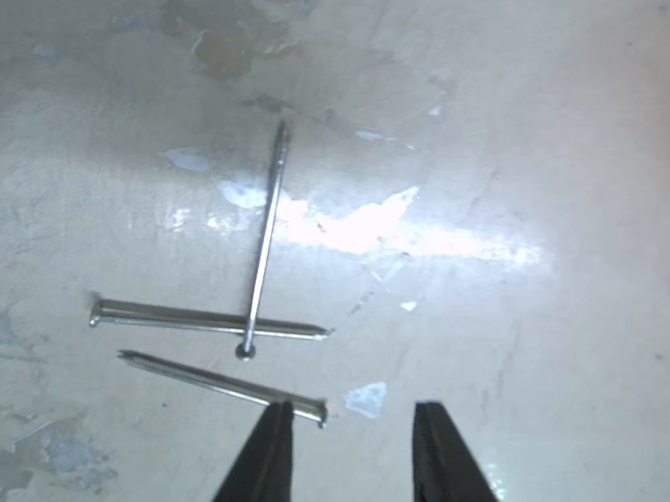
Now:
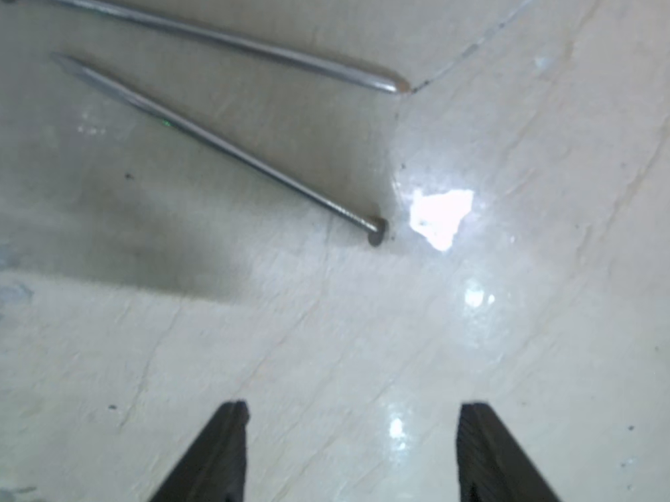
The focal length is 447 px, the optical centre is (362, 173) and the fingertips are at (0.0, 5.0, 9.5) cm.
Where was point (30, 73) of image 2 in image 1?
[107, 363]
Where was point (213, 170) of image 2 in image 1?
[212, 395]
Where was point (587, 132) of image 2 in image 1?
[456, 336]
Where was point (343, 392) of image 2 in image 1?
out of view
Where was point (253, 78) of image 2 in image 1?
[227, 345]
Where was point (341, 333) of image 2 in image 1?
[318, 478]
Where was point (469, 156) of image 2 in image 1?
[375, 362]
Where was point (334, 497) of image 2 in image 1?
out of view
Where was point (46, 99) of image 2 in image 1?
[117, 374]
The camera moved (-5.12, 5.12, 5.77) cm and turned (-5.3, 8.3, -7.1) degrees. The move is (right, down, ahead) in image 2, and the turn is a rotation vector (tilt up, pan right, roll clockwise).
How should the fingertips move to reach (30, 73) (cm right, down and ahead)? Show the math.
Match in image 1: (107, 363)
Lens distortion: small, but non-square pixels can throw off triangulation
Depth ≈ 8.1 cm
Right of the camera = (x − centre x) × depth / focal length = (30 − 362) × 8.1 / 447 = -6.0 cm
Down from the camera = (y − centre y) × depth / focal length = (73 − 173) × 8.1 / 447 = -1.8 cm
Offset = (right, down, depth) − fingertips = (-6.0, -1.8, 8.1) − (0.0, 5.0, 9.5) = (-6.0, -6.8, -1.4) cm
Between the fingers? no
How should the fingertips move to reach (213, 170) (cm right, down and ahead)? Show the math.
Match in image 1: (212, 395)
Lens distortion: small, but non-square pixels can throw off triangulation
Depth ≈ 9.6 cm
Right of the camera = (x − centre x) × depth / focal length = (213 − 362) × 9.6 / 447 = -3.2 cm
Down from the camera = (y − centre y) × depth / focal length = (170 − 173) × 9.6 / 447 = -0.1 cm
Offset = (right, down, depth) − fingertips = (-3.2, -0.1, 9.6) − (0.0, 5.0, 9.5) = (-3.2, -5.1, 0.1) cm
Between the fingers? no
